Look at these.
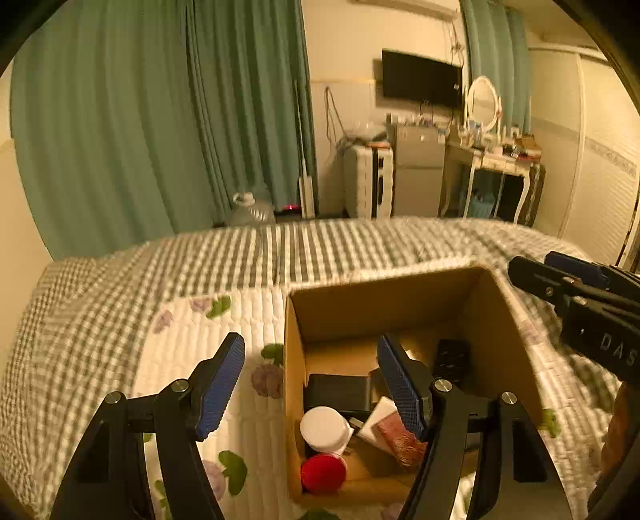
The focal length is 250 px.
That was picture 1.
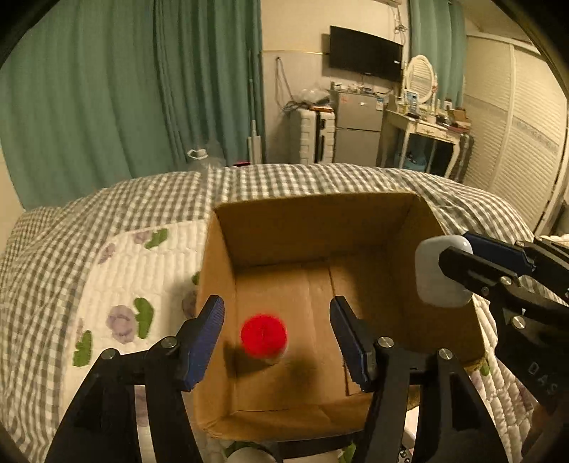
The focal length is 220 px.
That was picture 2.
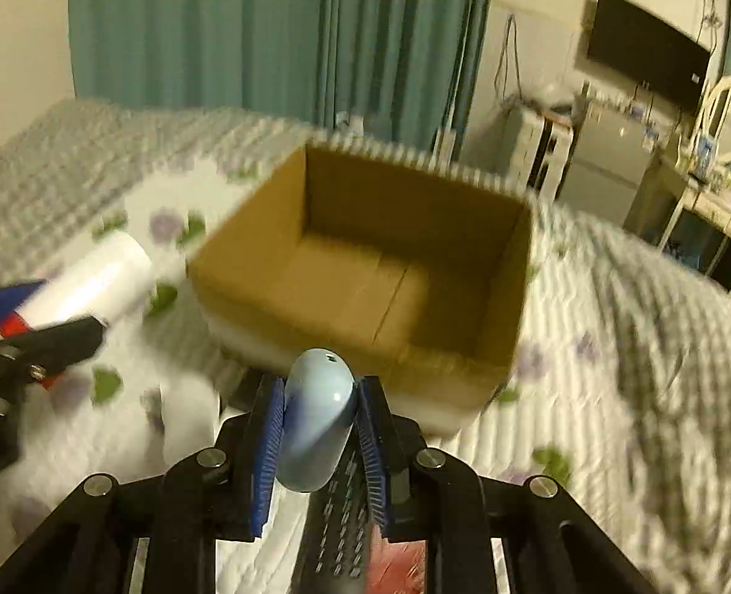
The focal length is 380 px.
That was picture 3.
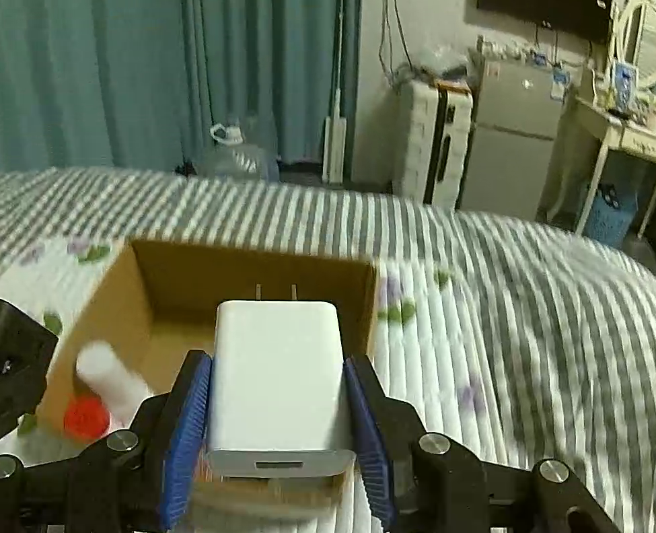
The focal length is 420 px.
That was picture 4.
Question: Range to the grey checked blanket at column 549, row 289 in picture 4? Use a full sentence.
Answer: The scene depth at the grey checked blanket at column 549, row 289 in picture 4 is 15.1 inches.

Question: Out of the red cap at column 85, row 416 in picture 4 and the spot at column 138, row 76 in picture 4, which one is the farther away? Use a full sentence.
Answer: Out of the red cap at column 85, row 416 in picture 4 and the spot at column 138, row 76 in picture 4, the one further from the camera is the spot at column 138, row 76 in picture 4.

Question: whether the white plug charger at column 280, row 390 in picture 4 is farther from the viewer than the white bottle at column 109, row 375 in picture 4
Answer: no

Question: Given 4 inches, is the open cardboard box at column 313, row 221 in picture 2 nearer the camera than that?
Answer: no

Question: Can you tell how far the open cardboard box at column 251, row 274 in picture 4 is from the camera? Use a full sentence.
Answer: From the lens, the open cardboard box at column 251, row 274 in picture 4 is about 13.9 inches away.

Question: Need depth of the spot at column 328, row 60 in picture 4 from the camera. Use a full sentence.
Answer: Along the camera's viewing axis, the spot at column 328, row 60 in picture 4 is 76.5 inches out.

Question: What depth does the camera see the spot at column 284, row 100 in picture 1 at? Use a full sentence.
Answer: The range from the camera to the spot at column 284, row 100 in picture 1 is 62.0 inches.

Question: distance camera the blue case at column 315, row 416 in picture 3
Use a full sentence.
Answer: Along the camera's viewing axis, the blue case at column 315, row 416 in picture 3 is 4.2 inches out.

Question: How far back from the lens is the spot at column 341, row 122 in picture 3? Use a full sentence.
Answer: The camera is separated from the spot at column 341, row 122 in picture 3 by 59.5 inches.

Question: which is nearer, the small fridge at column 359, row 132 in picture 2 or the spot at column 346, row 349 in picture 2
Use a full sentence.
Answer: Looking at the small fridge at column 359, row 132 in picture 2 and the spot at column 346, row 349 in picture 2, the camera sits closer to the spot at column 346, row 349 in picture 2.

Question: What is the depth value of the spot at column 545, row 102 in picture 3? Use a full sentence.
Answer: From the lens, the spot at column 545, row 102 in picture 3 is about 55.2 inches away.

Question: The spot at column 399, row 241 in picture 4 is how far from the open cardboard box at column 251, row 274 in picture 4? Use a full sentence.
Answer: The direct distance between the open cardboard box at column 251, row 274 in picture 4 and the spot at column 399, row 241 in picture 4 works out to 8.7 inches.

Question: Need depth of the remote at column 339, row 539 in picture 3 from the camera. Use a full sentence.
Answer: In camera coordinates, the remote at column 339, row 539 in picture 3 has a depth of 8.1 inches.

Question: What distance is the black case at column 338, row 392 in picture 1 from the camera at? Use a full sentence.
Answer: The photo places the black case at column 338, row 392 in picture 1 at a depth of 8.6 inches.

